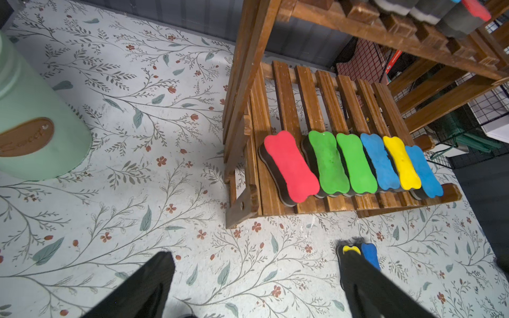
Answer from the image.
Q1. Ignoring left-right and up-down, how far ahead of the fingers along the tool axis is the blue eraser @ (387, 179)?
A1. about 10.9 cm

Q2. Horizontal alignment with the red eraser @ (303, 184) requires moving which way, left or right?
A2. right

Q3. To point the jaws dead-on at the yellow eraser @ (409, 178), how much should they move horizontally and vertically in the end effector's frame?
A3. right by 18.6 cm, down by 2.8 cm

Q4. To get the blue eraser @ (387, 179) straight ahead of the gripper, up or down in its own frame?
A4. down

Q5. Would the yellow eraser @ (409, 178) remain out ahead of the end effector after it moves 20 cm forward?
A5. no

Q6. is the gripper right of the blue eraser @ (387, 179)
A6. no

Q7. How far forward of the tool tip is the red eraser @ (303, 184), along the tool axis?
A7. about 7.6 cm

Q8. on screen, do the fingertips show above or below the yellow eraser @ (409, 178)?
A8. below

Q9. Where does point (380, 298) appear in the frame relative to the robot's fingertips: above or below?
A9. below

